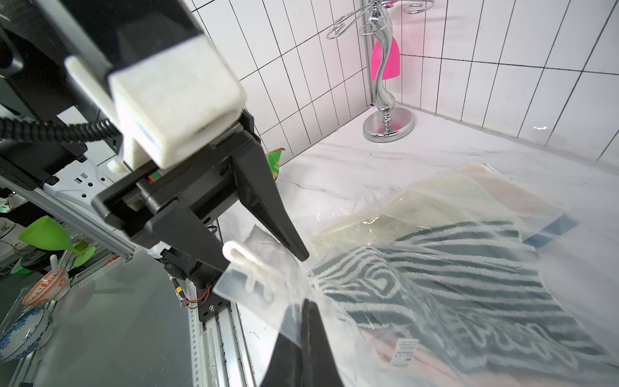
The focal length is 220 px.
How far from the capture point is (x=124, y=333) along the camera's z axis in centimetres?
49.9

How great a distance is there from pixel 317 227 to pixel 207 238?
0.417 meters

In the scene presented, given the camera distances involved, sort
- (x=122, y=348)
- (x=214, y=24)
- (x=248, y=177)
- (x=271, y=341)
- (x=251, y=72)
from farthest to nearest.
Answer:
(x=251, y=72), (x=214, y=24), (x=122, y=348), (x=271, y=341), (x=248, y=177)

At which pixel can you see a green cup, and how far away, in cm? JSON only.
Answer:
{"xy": [47, 234], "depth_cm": 64.1}

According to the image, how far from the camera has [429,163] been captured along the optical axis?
1.812ft

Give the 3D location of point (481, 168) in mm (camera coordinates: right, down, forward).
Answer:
(413, -52, 494)

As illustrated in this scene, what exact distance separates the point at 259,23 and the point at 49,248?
34.79 inches

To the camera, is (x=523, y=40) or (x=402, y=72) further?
(x=402, y=72)

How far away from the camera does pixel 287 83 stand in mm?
700

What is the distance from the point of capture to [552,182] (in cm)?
42.4

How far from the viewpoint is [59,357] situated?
0.510 meters

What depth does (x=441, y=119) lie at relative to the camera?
65.2 centimetres

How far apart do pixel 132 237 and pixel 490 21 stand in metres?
0.702

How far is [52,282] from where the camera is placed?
61.9cm

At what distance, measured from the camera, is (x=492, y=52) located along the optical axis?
48.3 centimetres

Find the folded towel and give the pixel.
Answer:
[452,284]

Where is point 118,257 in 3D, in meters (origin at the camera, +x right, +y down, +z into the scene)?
(-0.589, 0.192, 0.699)

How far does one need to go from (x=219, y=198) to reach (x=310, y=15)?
69.7cm

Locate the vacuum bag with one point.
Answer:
(509, 274)

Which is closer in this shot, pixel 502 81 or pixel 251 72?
pixel 502 81
